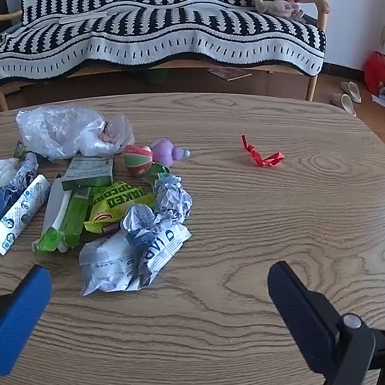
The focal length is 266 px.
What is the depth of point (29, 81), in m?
1.05
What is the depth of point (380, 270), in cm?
22.4
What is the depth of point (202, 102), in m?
0.47
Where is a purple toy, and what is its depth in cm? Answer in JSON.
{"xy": [165, 150], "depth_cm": 31.7}
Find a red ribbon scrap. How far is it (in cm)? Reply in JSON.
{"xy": [262, 162], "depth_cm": 34.3}
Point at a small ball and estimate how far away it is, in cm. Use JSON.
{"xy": [138, 159], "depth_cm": 31.1}
